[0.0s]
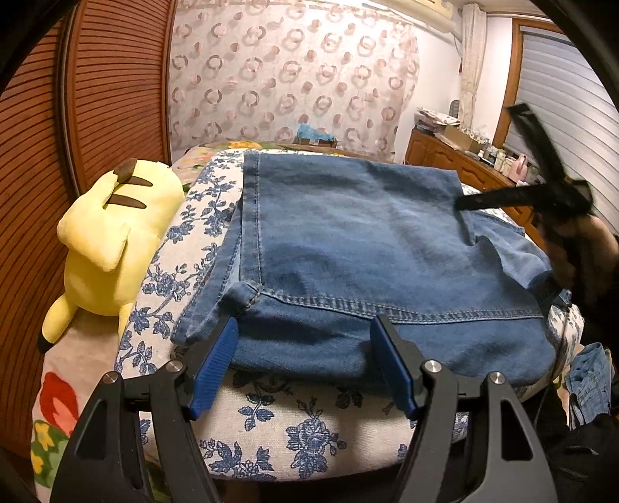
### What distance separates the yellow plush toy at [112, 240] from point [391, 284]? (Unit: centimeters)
Estimated: 38.8 cm.

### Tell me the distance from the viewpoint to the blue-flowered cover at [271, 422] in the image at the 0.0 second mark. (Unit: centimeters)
I'd say 10.2 cm.

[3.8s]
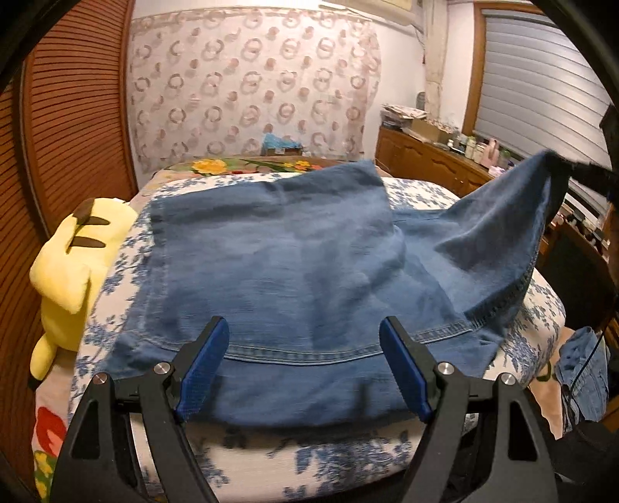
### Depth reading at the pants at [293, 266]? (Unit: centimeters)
That's 20.3 cm.

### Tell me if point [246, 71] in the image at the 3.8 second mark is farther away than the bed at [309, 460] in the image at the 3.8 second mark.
yes

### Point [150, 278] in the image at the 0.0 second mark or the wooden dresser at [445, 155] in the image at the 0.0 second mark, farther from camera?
The wooden dresser at [445, 155] in the image at the 0.0 second mark lies farther out.

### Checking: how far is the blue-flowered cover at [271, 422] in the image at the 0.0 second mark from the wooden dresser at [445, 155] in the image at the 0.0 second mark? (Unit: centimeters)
Somewhere around 212.3 cm.

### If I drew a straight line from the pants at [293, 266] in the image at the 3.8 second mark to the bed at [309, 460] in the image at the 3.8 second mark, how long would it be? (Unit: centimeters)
My estimate is 15.1 cm.

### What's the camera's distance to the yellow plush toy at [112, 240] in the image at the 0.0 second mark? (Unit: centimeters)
It's about 28.9 cm away.

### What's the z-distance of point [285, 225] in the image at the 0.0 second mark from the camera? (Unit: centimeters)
It's 17.5 cm away.

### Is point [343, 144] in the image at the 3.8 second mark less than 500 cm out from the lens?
yes

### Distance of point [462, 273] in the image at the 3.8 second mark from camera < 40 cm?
yes

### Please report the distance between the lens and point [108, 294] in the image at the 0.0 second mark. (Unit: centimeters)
The camera is 29.9 cm from point [108, 294] in the image at the 0.0 second mark.

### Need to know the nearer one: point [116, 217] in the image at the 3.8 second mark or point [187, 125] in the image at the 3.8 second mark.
Closer: point [116, 217] in the image at the 3.8 second mark

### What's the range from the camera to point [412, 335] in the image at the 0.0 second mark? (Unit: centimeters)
Somewhere near 12.1 cm.

